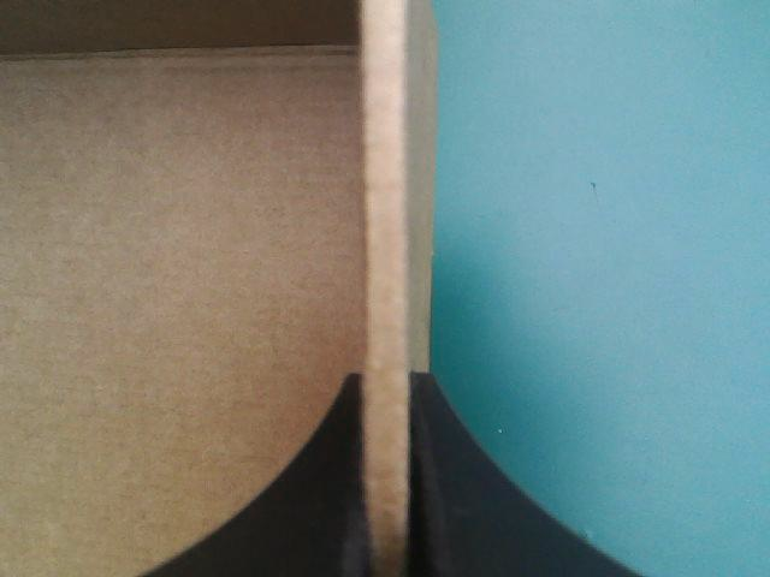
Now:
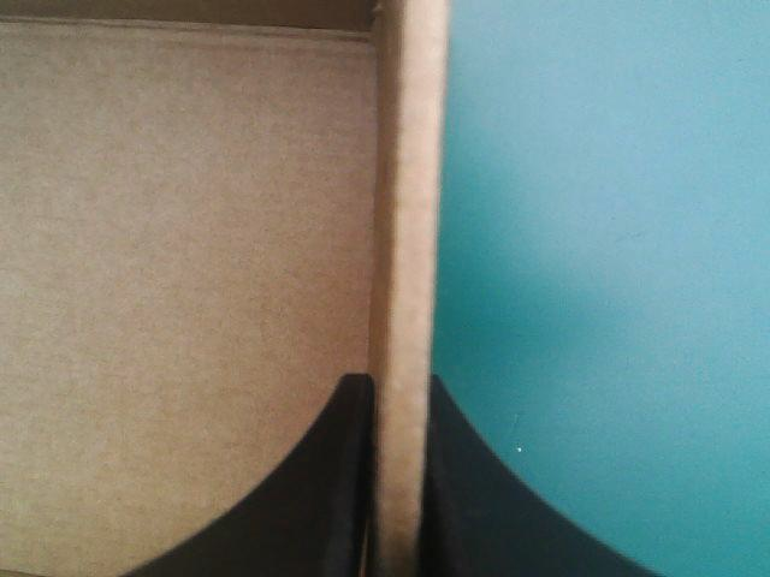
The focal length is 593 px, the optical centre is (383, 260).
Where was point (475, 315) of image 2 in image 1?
[484, 350]
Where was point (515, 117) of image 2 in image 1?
[508, 245]
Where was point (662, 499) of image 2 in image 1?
[593, 468]
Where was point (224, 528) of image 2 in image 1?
on the gripper
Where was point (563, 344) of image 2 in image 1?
[533, 369]
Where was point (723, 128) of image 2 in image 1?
[616, 255]
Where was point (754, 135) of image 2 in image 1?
[633, 260]
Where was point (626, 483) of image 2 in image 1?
[571, 457]
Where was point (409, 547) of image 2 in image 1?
moved
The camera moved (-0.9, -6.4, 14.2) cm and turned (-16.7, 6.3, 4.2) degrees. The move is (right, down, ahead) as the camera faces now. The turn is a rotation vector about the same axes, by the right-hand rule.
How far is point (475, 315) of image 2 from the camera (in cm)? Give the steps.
In image 1: (484, 350)
Lens distortion: small
Corrected for the turn = (484, 350) rotated by (16.7, -6.3, -4.2) degrees = (417, 171)
Disparity in y = 171 − 315 = -144 px
Pixels from centre = 171 − 260 = -89 px
Depth = (focal length × move down − pixels from centre × move ahead) / disparity = (593 × (-6.4) − (-89) × 14.2) / (-144) = (-3795.2 − (-1263.8)) / (-144) = -2531.4 / (-144) = 17.6 cm
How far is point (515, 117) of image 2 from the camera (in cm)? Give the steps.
In image 1: (508, 245)
Lens distortion: small
Corrected for the turn = (508, 245) rotated by (16.7, -6.3, -4.2) degrees = (438, 60)
Disparity in x = 438 − 515 = -77 px
Pixels from centre = 438 − 383 = 55 px
Depth = (focal length × move right − pixels from centre × move ahead) / disparity = (593 × (-0.9) − 55 × 14.2) / (-77) = (-533.7 − 781) / (-77) = -1314.7 / (-77) = 17.1 cm
